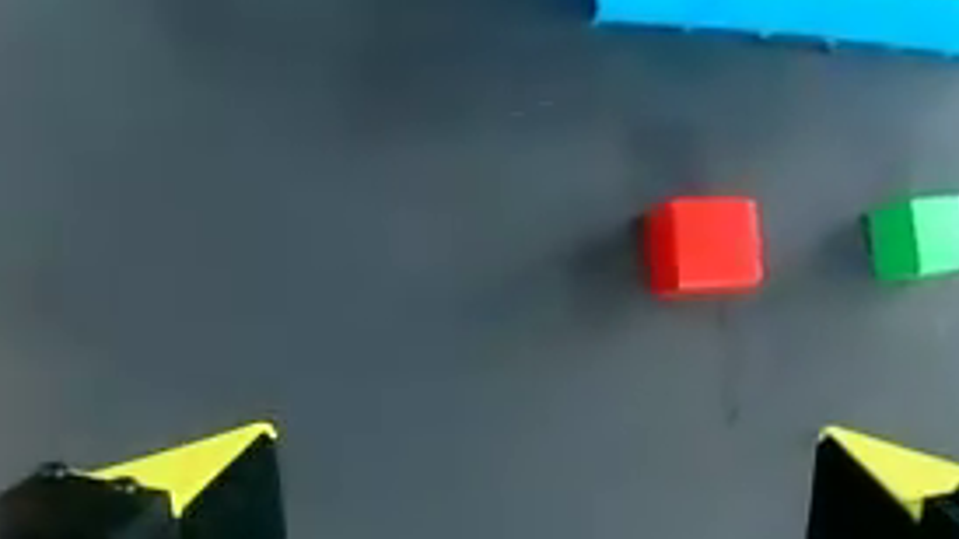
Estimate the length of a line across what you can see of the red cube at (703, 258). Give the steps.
Physical size ≈ 3.2 cm
Endpoints: (703, 197), (703, 295)
Size in pixels = 295 − 197 = 98 px
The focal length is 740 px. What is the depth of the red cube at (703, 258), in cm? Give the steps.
Depth = focal length × physical size / size in pixels = 740 × 3.2 / 98 = 24.2 cm
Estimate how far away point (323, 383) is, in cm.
22.7
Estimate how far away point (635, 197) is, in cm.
26.4
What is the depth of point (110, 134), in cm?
23.2
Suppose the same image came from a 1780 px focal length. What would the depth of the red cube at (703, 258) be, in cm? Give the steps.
Depth = focal length × physical size / size in pixels = 1780 × 3.2 / 98 = 58.1 cm
